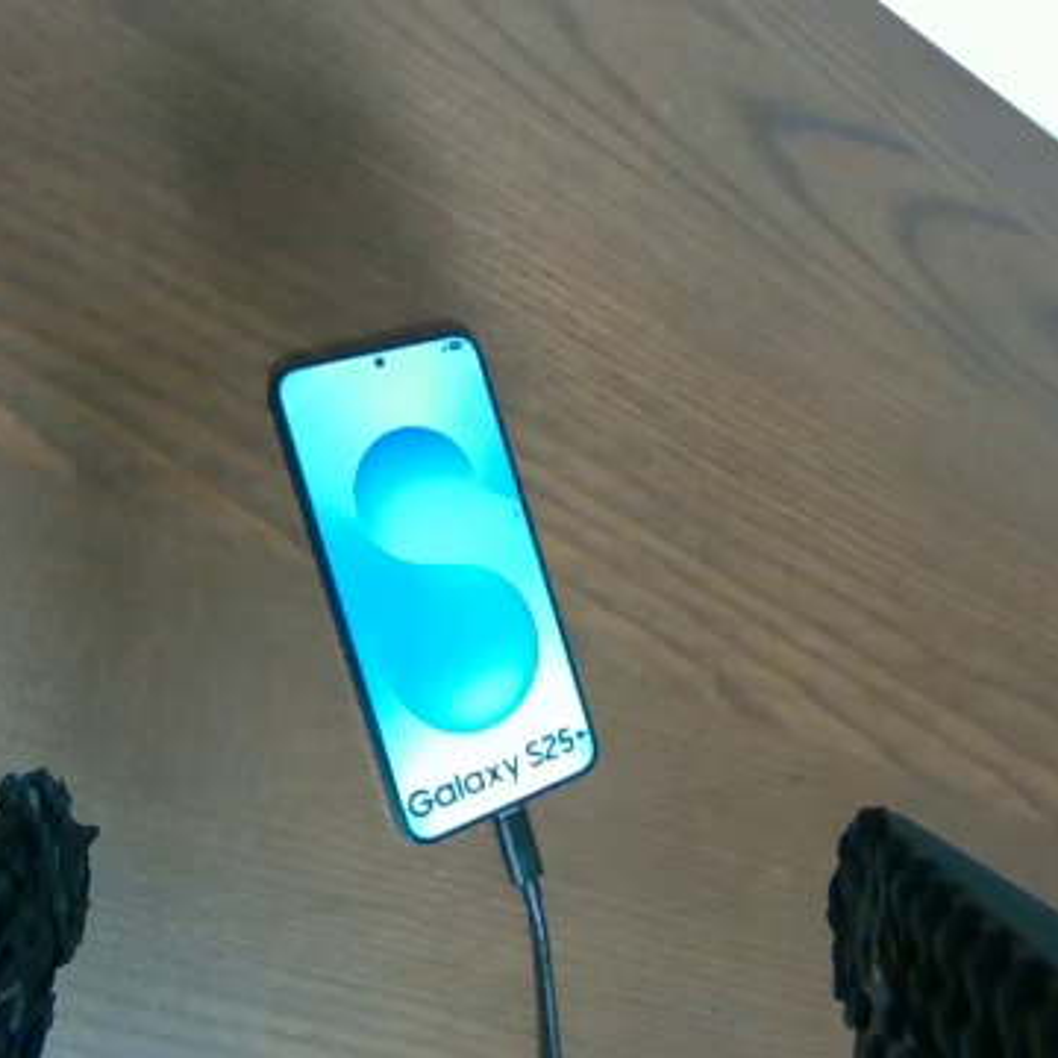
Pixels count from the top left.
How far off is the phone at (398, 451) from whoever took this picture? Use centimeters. 31.0
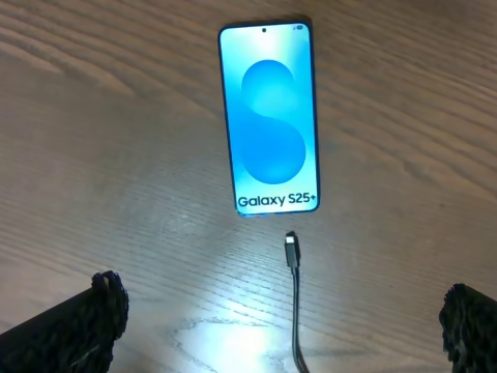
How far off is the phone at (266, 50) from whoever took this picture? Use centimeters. 26.6
